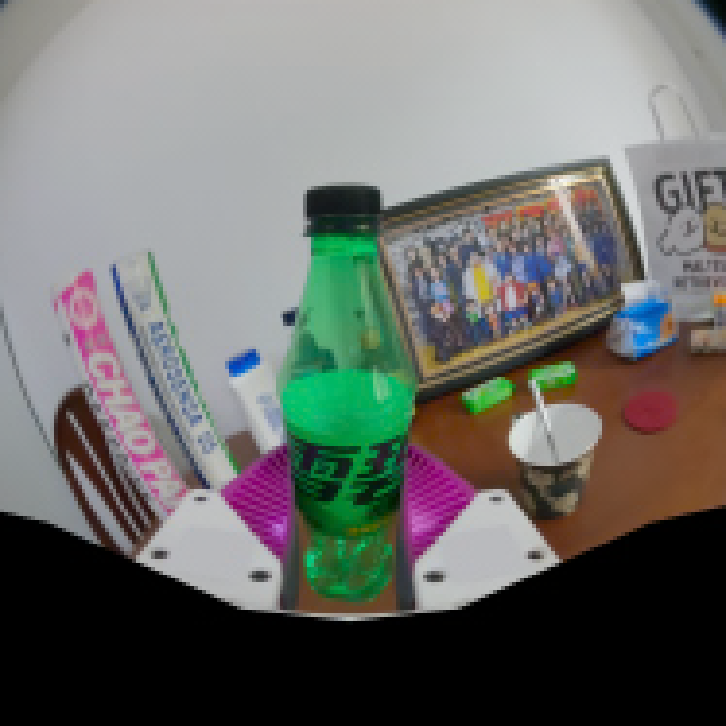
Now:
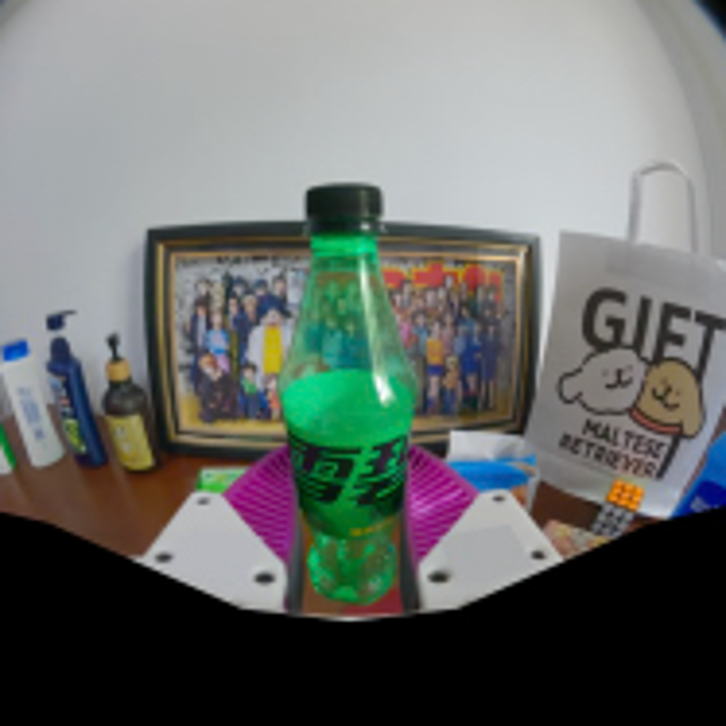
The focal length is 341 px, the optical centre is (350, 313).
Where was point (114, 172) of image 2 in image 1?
[276, 190]
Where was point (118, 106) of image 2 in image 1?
[249, 135]
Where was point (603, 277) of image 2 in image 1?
[657, 167]
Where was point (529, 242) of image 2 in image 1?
[602, 162]
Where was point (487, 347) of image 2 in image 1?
[606, 241]
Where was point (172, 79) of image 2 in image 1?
[298, 103]
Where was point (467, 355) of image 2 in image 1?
[598, 251]
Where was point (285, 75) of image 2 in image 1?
[397, 83]
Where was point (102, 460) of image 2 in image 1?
hidden
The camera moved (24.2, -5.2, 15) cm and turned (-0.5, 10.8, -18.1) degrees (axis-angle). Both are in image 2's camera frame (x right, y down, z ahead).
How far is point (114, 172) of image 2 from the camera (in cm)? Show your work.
In image 1: (276, 190)
Lens distortion: too large to triangulate
Depth by eye ≈ 45.6 cm
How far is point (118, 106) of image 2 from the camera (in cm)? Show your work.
In image 1: (249, 135)
Lens distortion: too large to triangulate
Depth by eye ≈ 42.7 cm
